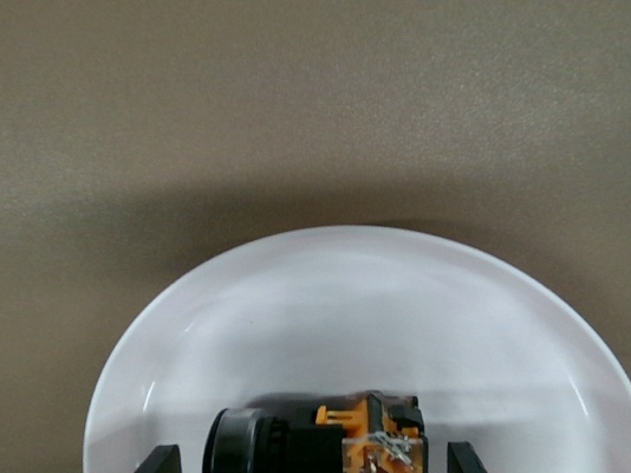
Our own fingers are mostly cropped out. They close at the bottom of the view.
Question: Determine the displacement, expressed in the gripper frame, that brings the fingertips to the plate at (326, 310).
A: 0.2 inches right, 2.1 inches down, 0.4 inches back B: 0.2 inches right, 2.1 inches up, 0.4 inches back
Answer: B

